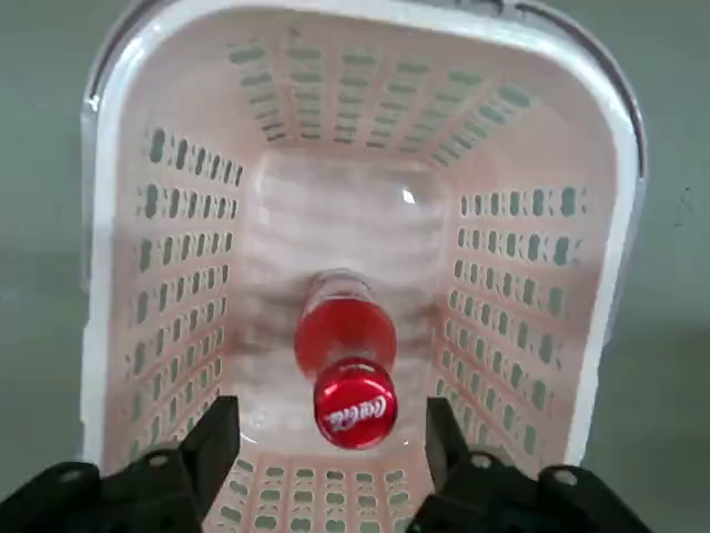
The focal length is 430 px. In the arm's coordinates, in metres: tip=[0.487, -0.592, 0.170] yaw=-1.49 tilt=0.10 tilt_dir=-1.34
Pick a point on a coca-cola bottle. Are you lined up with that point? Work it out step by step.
Coca-cola bottle: at (352, 402)
Going straight down, the gripper lands at: (334, 412)
Offset right in the image ≈ 0.006 m
Offset up in the image ≈ 0.010 m
Image right, in the arm's axes = (cos(yaw), sin(yaw)) = (cos(-1.49), sin(-1.49)) = (0.081, -0.997)
Image up, in the arm's axes = (-sin(yaw), cos(yaw)) = (0.997, 0.081)
Move = offset right * image right + offset up * image up = 0.006 * (0.081, -0.997) + 0.010 * (0.997, 0.081) = (0.010, -0.005) m
Target = tip + move = (0.487, -0.592) + (0.010, -0.005) = (0.497, -0.597) m
Length of the move = sqrt(0.010^2 + (-0.005)^2) = 0.011 m
Lined up (within 0.02 m)? 0.011 < 0.02, so yes
